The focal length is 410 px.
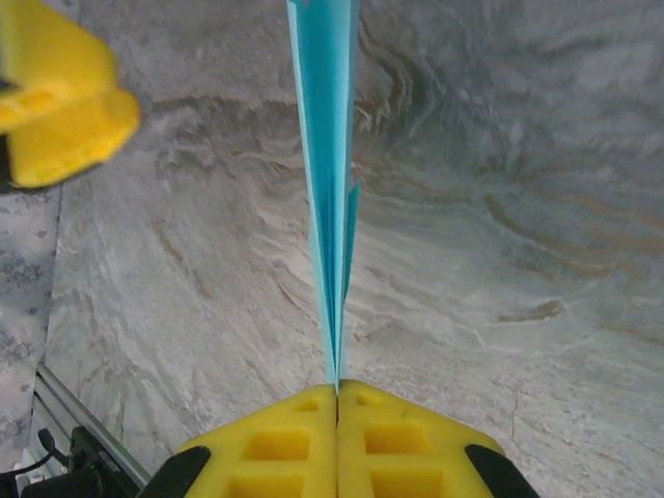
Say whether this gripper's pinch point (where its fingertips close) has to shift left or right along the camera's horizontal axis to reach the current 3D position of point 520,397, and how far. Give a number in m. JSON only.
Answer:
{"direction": "right", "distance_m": 0.071}

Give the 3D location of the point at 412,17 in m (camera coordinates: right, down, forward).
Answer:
(0.039, -0.115, 0.199)

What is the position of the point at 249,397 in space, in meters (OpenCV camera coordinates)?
(-0.055, 0.097, 0.264)

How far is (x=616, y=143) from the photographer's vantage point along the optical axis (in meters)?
0.139

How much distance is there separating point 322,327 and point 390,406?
149 mm

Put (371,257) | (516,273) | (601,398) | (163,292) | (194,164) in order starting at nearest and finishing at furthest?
(601,398)
(516,273)
(371,257)
(194,164)
(163,292)

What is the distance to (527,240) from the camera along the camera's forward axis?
0.156m

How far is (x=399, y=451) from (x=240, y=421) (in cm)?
2.9

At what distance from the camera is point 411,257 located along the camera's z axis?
191 mm

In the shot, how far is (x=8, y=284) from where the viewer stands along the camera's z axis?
1.882 feet

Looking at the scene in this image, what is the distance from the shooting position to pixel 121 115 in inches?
7.54

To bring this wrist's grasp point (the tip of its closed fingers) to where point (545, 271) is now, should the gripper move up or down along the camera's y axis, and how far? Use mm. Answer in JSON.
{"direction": "up", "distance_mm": 27}

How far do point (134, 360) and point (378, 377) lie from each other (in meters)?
0.285

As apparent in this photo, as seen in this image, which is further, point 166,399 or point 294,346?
point 166,399

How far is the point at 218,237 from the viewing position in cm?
30.1

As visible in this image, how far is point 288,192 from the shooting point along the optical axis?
0.251 metres

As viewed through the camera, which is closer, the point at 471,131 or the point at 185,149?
the point at 471,131

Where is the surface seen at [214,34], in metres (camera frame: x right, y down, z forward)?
(-0.097, -0.174, 0.326)

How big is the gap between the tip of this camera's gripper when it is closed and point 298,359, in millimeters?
147

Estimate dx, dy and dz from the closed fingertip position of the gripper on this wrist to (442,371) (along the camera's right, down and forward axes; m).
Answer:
(0.047, 0.018, 0.083)

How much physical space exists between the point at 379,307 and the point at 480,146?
0.088 metres

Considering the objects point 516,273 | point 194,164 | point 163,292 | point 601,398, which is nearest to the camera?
point 601,398

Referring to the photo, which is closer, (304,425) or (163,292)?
(304,425)

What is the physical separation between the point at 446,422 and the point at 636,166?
0.392ft

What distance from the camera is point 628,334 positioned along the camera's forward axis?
5.25 inches

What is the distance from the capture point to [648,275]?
0.131 meters

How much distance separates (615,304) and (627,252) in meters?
0.018
